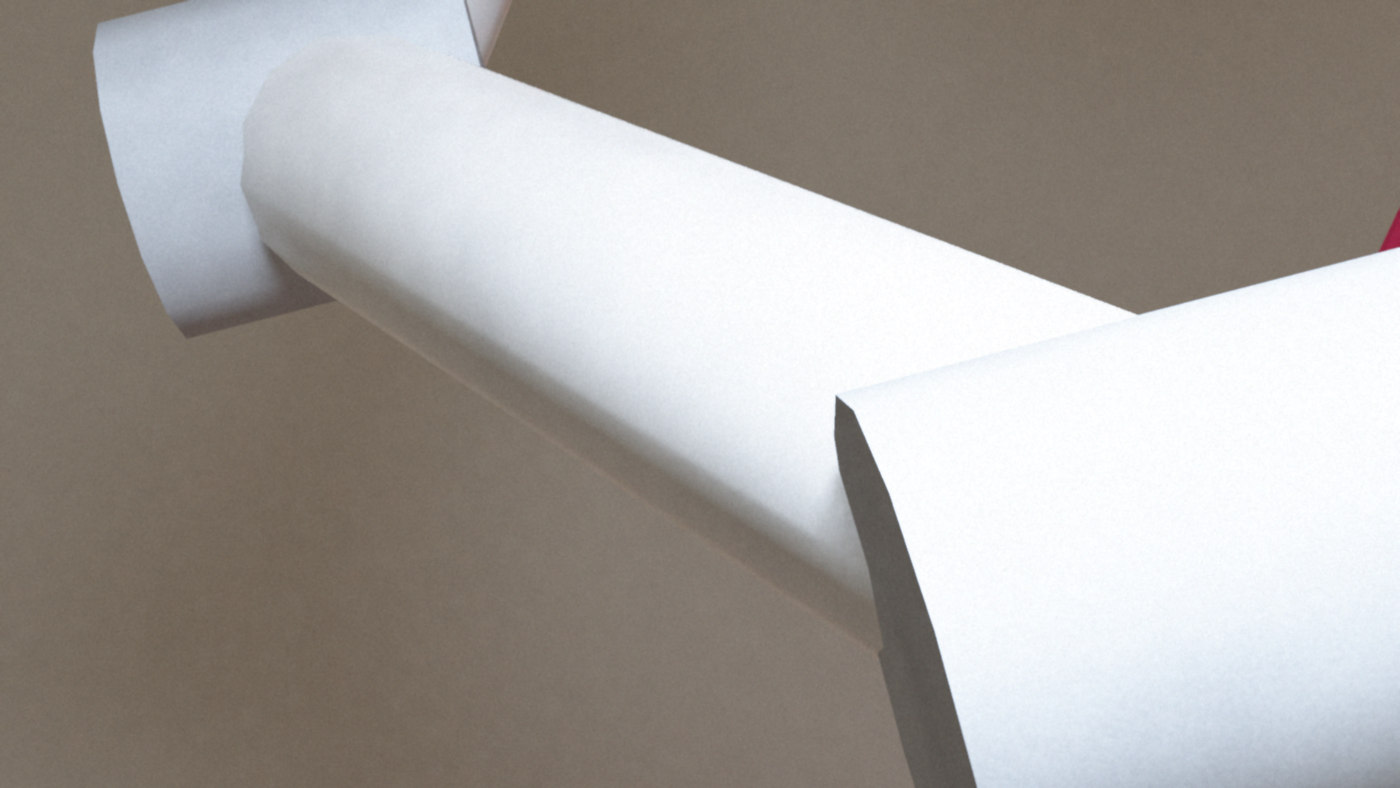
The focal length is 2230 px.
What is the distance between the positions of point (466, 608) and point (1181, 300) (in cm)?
55.3

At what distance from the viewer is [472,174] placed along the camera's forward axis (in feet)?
1.44

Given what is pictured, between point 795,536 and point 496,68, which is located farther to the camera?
point 496,68

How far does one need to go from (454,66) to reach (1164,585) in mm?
284

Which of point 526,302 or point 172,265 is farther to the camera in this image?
point 172,265

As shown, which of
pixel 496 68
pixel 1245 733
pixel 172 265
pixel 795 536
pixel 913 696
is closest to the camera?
pixel 1245 733

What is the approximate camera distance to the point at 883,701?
146.4 centimetres

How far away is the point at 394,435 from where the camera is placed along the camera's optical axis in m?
1.61

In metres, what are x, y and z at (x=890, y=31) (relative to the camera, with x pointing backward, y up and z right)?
(-1.760, 0.286, 0.150)

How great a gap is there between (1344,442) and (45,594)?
1419 mm

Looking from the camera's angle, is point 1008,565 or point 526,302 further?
point 526,302

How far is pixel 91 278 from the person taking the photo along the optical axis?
1.71m

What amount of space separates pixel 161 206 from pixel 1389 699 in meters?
0.36

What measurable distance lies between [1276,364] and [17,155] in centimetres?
164.4

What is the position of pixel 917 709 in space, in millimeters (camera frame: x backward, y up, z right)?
(-299, -42, 29)

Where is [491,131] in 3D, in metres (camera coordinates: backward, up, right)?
(-0.451, 0.053, -0.042)

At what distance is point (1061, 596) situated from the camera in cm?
25.6

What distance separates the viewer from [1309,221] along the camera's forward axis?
5.336 feet

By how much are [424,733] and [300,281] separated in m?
0.97

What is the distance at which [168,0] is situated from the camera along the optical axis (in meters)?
1.86

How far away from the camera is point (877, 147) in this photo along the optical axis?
1.70 meters

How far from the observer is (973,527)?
0.26 m

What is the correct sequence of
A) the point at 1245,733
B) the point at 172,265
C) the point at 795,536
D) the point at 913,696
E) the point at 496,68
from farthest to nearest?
the point at 496,68, the point at 172,265, the point at 795,536, the point at 913,696, the point at 1245,733
